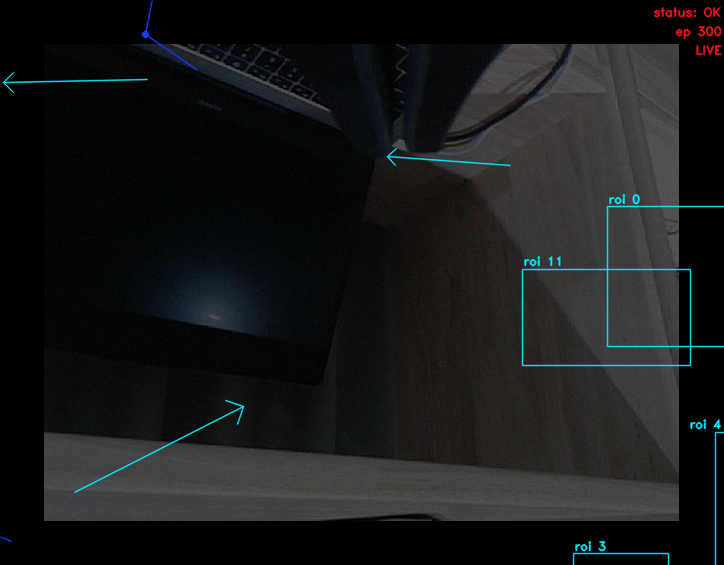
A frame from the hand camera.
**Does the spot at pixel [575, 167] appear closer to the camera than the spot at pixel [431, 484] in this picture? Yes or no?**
no

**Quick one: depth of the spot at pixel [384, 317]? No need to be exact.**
773 millimetres

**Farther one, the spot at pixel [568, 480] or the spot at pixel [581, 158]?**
the spot at pixel [581, 158]

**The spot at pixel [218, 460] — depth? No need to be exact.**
268 millimetres

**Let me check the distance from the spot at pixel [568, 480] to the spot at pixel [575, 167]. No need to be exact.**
290 millimetres

